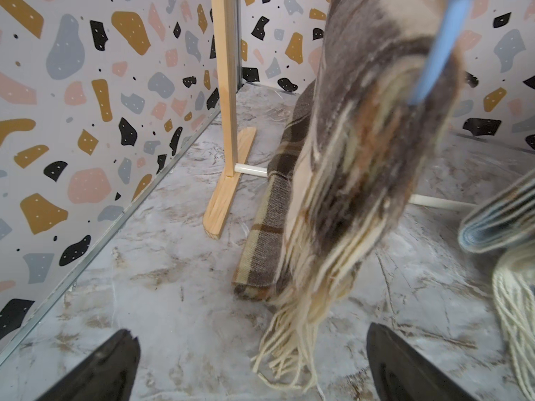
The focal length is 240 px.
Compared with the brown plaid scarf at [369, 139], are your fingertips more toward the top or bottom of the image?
bottom

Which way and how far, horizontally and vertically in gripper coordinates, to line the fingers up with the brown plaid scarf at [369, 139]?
right 4.0cm and up 7.0cm

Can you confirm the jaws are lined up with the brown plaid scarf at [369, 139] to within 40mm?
nope

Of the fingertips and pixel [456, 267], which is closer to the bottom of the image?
the fingertips

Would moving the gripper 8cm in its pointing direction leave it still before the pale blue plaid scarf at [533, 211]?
yep

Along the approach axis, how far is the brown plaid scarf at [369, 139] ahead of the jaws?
1.9cm

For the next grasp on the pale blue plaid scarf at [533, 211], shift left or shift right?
right

